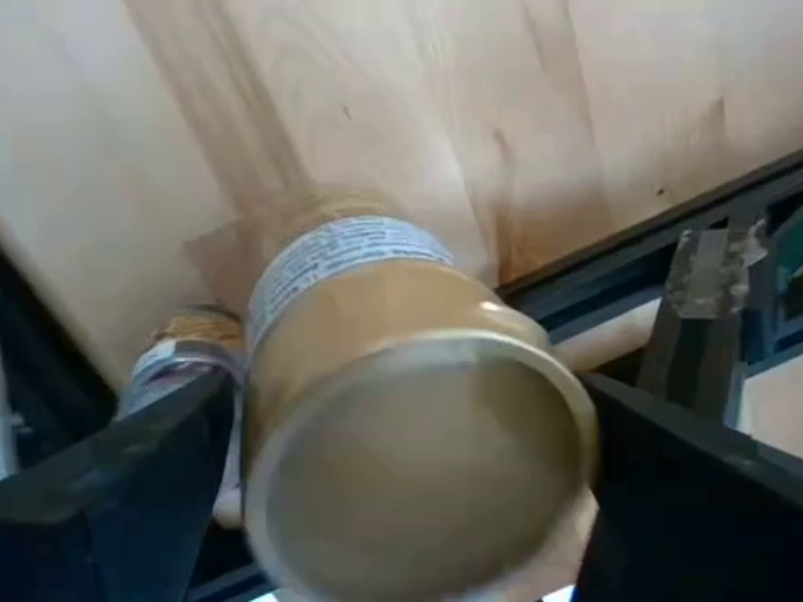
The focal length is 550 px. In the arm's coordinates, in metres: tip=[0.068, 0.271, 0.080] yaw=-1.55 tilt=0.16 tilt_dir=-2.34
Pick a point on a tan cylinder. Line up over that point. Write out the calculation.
Tan cylinder: at (402, 417)
Spot straight below the gripper: (409, 392)
Offset right in the image ≈ -0.007 m
Offset up in the image ≈ 0.014 m, ignoring height (the point only appears below the landing spot because of the viewpoint)
Image right, in the arm's axes = (cos(yaw), sin(yaw)) = (cos(-1.55), sin(-1.55)) = (0.021, -1.000)
Image up, in the arm's axes = (-sin(yaw), cos(yaw)) = (1.000, 0.021)
Move = offset right · image right + offset up · image up = -0.007 · (0.021, -1.000) + 0.014 · (1.000, 0.021) = (0.014, 0.007) m
Goal = tip + move = (0.068, 0.271) + (0.014, 0.007) = (0.082, 0.278) m
Length of the move = √(0.014² + 0.007²) = 0.016 m
Lined up before moving (within 0.02 m)? 0.016 < 0.02, so yes
